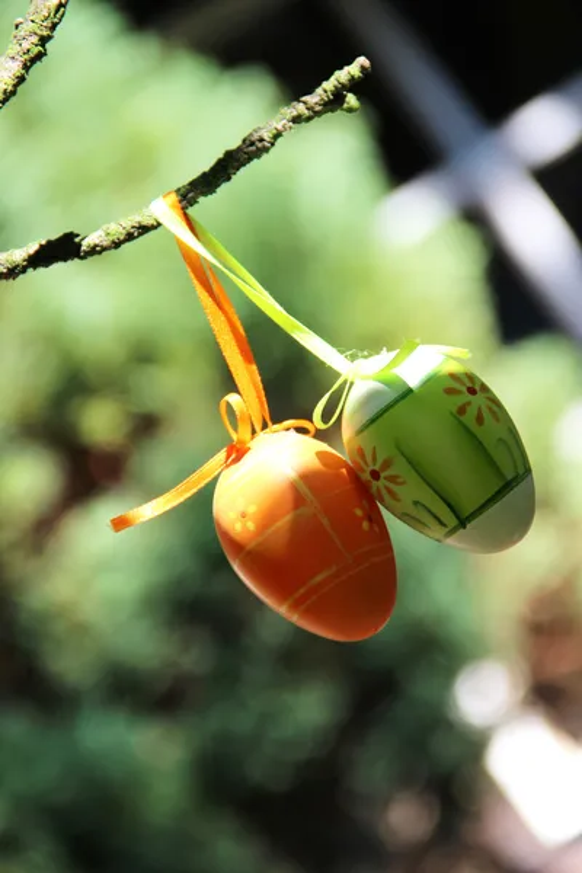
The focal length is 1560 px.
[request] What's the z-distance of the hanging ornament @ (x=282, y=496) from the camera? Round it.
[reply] 41 centimeters
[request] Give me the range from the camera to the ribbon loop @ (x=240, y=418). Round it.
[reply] 42 centimeters
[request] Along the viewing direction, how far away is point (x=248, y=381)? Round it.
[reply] 41 centimeters
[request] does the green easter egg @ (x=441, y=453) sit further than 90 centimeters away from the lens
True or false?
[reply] false
